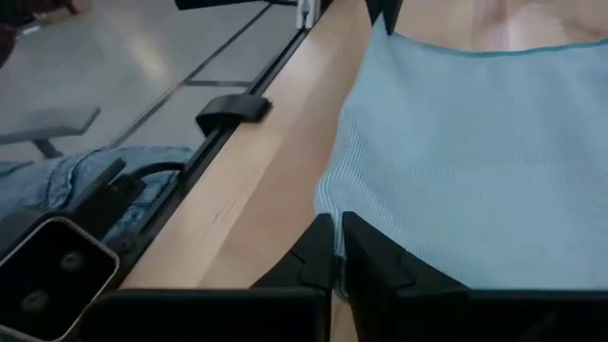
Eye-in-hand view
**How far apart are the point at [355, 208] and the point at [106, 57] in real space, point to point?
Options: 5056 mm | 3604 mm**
3604 mm

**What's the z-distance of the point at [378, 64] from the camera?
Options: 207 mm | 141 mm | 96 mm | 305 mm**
207 mm

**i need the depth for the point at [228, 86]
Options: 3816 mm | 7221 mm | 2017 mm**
2017 mm

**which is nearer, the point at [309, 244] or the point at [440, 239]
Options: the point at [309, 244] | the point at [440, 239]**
the point at [309, 244]

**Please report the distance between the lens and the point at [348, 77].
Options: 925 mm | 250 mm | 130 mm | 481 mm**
250 mm

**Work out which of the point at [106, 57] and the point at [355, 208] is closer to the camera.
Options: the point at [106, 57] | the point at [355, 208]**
the point at [355, 208]

